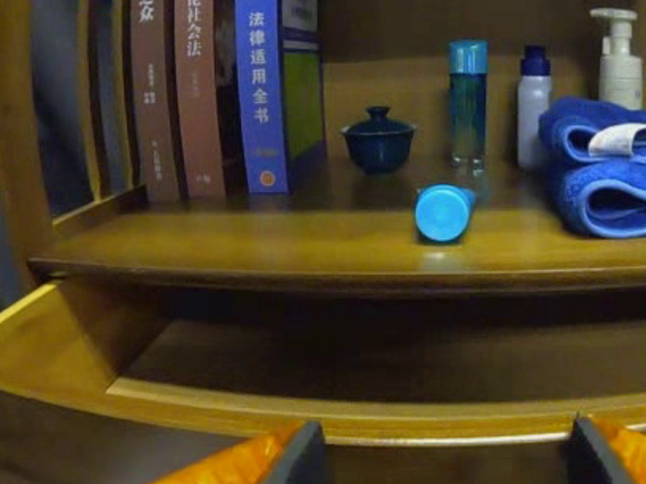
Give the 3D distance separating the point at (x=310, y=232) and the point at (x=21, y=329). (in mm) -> 207 mm
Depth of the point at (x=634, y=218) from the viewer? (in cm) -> 27.4 cm
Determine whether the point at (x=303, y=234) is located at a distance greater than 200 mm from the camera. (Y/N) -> Y
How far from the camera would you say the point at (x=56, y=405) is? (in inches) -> 6.6 in
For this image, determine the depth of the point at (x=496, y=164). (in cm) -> 50.0 cm
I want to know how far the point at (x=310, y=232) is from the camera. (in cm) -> 34.4 cm
